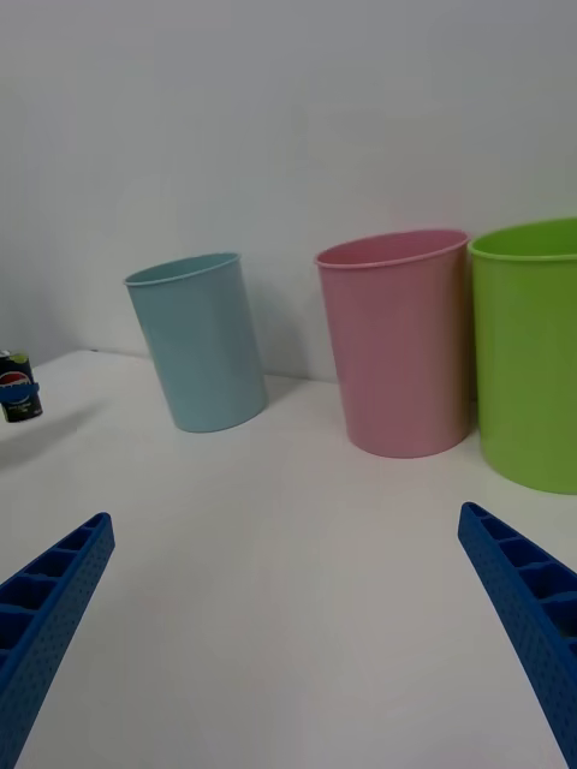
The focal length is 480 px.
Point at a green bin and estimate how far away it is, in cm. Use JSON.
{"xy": [529, 355], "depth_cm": 37.2}
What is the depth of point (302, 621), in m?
0.365
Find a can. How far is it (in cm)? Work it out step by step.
Pixel: (18, 387)
Edges: (21, 353), (21, 422)
Size in the image = 422 − 353 = 69 px
True size ≈ 11.0 cm
Distance = focal length × true size ÷ size in the image = 480 × 11.0 ÷ 69 = 76.5 cm
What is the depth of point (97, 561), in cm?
13.9
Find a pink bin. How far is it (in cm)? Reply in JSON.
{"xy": [397, 343], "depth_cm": 44.7}
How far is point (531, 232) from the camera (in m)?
0.436
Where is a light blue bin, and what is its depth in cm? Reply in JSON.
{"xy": [201, 343], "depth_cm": 59.4}
